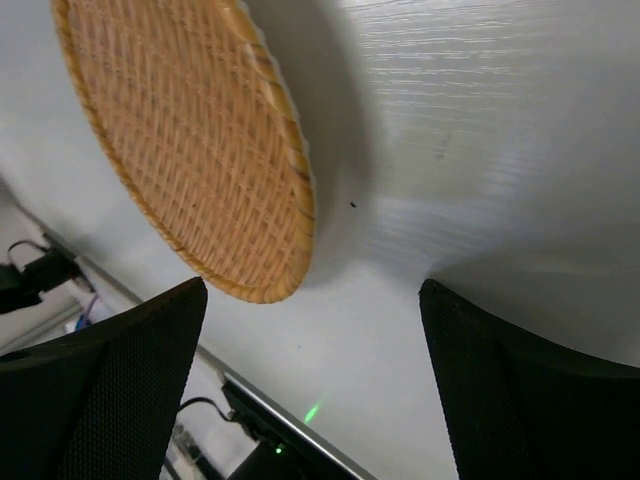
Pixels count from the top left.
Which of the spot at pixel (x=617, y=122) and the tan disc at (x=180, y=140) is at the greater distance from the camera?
The tan disc at (x=180, y=140) is the farther one.
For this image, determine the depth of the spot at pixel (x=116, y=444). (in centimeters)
Roughly 8.8 cm from the viewpoint.
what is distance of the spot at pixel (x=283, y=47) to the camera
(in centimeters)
The camera is 12.8 cm from the spot at pixel (x=283, y=47).
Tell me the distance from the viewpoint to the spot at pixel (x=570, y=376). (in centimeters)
It's about 6.0 cm away.
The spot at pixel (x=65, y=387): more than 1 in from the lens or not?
Yes
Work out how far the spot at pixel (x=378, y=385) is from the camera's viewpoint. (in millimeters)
Close to 204 mm.
